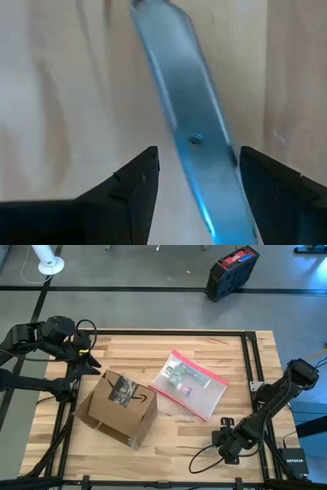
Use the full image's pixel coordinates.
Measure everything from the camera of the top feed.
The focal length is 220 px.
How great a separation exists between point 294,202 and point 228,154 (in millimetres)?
44

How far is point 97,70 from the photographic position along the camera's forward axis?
0.13 m

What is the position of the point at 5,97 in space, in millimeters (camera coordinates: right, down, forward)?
(-100, -16, 148)

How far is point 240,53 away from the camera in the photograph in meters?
0.12

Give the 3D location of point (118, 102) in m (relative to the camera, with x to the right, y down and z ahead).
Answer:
(-0.026, -0.012, 0.134)

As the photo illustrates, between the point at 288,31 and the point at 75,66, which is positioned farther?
the point at 75,66

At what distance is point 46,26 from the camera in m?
0.13

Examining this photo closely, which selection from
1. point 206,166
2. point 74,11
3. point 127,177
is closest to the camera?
point 127,177

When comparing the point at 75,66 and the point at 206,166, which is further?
the point at 75,66

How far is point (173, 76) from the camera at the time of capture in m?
0.10

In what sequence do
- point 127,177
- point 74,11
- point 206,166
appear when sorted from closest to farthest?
1. point 127,177
2. point 206,166
3. point 74,11

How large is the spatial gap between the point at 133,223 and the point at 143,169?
1.9 cm

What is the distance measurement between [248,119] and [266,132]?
0.49 inches

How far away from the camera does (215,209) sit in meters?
0.11

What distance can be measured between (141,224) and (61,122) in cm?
9.5

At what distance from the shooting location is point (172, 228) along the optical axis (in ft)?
0.47

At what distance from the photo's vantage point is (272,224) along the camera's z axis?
72mm

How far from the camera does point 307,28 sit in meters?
0.11

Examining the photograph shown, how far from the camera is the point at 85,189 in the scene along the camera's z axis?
150 mm

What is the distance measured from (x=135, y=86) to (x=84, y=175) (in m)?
0.07

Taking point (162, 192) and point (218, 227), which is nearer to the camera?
point (218, 227)

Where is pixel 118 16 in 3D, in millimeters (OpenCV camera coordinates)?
(-25, -59, 125)

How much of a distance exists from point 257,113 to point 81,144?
10.9 centimetres
